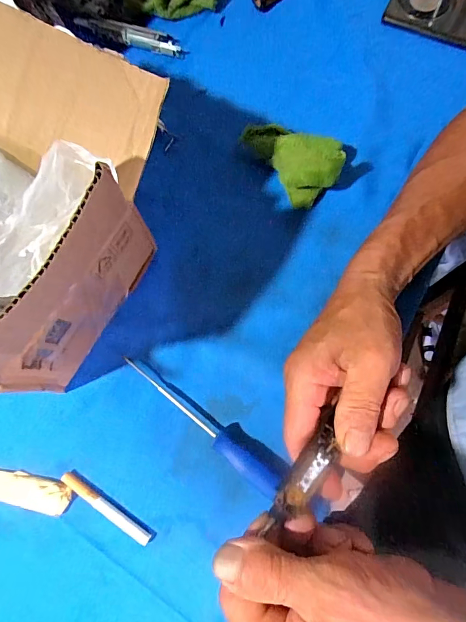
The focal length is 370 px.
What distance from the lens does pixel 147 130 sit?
0.25 meters

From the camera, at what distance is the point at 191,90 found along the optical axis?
388 mm

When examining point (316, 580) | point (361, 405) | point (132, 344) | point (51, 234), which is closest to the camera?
point (316, 580)

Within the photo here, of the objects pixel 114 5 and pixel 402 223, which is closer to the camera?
pixel 402 223

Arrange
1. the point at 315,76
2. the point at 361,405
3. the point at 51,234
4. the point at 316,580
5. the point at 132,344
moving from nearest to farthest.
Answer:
1. the point at 316,580
2. the point at 51,234
3. the point at 361,405
4. the point at 132,344
5. the point at 315,76

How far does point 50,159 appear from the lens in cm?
21.7

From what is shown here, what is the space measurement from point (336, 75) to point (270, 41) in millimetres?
86

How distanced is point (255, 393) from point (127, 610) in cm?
18.1

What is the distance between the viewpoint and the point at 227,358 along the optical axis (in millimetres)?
326

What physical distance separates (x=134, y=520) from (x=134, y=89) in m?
0.31

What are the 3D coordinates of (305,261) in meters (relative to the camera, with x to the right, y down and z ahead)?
(0.069, -0.046, 0.340)

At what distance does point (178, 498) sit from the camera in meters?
0.30

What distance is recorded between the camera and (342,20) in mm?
405

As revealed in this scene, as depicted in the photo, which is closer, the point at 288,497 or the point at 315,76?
the point at 288,497

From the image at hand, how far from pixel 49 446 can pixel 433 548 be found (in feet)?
1.09

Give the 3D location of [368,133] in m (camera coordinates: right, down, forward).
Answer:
(0.142, -0.185, 0.372)

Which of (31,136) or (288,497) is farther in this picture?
(31,136)

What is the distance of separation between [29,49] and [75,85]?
36 mm

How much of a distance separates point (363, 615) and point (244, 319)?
8.48 inches

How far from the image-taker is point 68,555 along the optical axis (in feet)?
1.00

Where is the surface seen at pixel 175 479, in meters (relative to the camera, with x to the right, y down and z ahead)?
(-0.045, 0.134, 0.308)

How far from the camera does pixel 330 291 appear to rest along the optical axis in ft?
1.08

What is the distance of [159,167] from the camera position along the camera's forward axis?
377 mm
